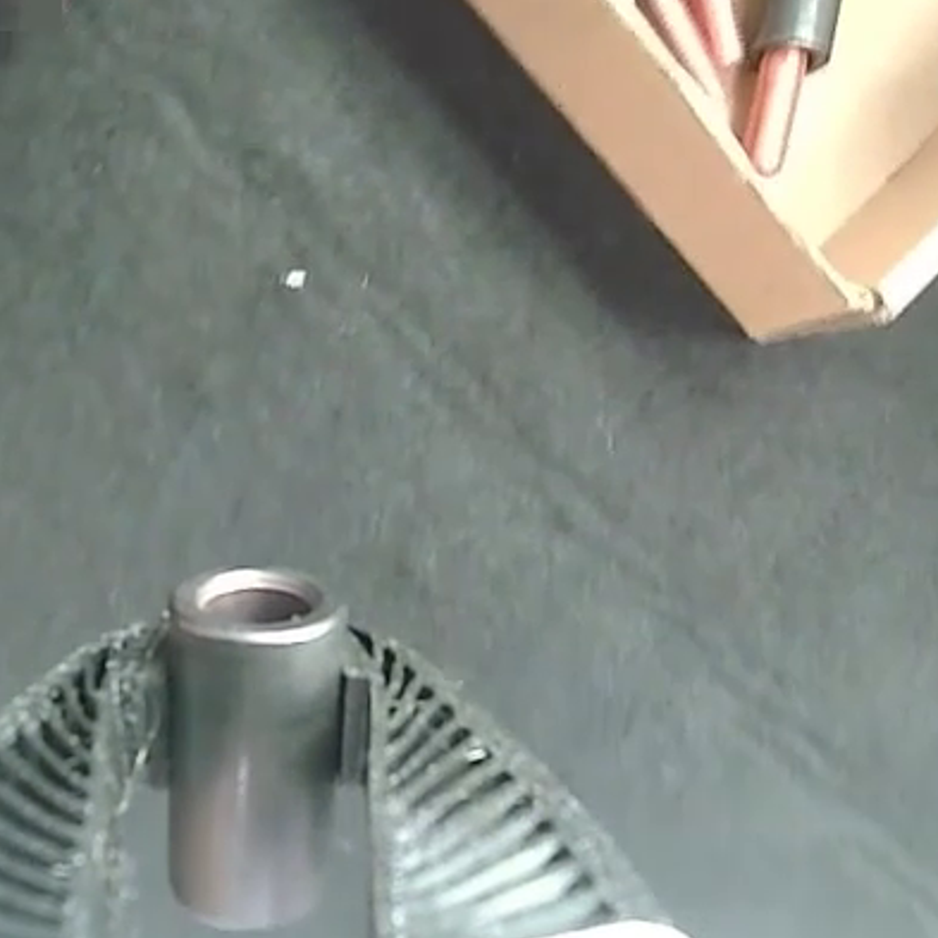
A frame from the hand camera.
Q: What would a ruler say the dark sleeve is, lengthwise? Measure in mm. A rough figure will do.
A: about 42 millimeters
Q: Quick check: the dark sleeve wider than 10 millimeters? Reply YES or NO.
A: YES
